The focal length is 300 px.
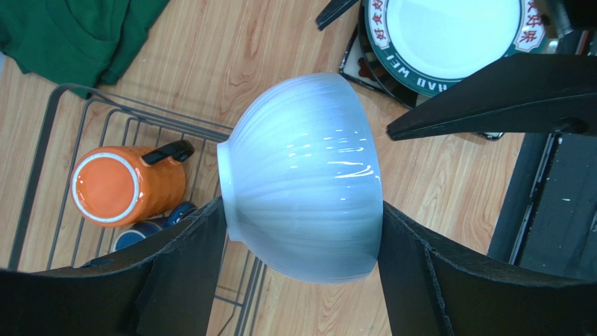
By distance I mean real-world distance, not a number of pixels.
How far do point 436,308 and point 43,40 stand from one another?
529 millimetres

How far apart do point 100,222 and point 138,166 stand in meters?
0.07

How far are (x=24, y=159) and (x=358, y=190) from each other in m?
0.52

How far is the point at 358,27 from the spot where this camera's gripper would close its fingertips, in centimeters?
27.9

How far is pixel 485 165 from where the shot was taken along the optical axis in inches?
14.70

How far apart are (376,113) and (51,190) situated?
1.517 ft

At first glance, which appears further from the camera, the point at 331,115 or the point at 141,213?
the point at 141,213

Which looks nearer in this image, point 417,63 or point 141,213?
point 141,213

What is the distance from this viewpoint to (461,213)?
0.38 m

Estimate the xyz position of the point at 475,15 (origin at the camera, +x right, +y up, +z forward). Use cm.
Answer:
(20.0, 18.1, 34.8)

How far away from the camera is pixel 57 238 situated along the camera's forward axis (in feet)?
1.39

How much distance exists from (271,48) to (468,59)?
23.9cm

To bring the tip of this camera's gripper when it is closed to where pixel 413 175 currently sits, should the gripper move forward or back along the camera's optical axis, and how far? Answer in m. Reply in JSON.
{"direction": "forward", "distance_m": 0.232}

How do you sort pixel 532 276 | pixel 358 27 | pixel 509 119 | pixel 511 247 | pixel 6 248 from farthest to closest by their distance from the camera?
pixel 6 248 > pixel 511 247 > pixel 358 27 > pixel 509 119 > pixel 532 276

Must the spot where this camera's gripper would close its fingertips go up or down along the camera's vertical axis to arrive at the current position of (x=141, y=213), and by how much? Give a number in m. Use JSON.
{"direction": "down", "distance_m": 0.024}

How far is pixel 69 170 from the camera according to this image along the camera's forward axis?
42.1 centimetres

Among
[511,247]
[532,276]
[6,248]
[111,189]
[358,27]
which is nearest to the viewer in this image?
[532,276]

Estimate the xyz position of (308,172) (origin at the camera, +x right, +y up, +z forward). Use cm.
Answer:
(0.3, -0.1, 12.4)

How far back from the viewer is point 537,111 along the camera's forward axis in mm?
114

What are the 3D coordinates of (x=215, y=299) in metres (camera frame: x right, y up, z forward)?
(-0.118, -0.174, 0.406)

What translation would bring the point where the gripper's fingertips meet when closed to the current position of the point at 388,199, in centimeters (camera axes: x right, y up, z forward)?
(11.0, -1.7, 23.5)

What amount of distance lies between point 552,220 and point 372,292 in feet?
0.78

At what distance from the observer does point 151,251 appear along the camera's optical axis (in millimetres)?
83

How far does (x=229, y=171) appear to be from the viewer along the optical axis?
14.2cm

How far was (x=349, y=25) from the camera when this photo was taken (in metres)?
0.39

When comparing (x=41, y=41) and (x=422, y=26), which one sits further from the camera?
(x=41, y=41)

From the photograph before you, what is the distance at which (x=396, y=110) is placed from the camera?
38.1 centimetres
